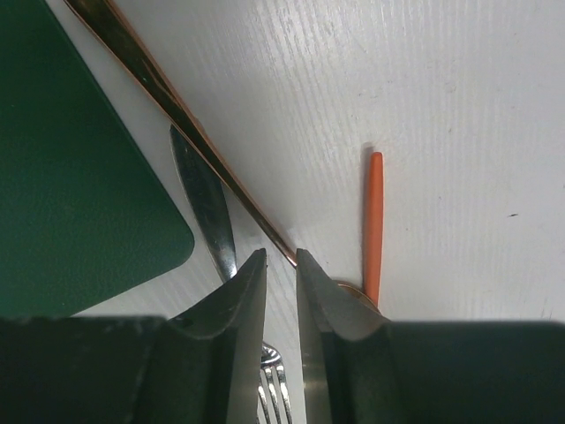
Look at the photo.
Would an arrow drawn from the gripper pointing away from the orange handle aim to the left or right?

Left

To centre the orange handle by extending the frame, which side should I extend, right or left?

Right

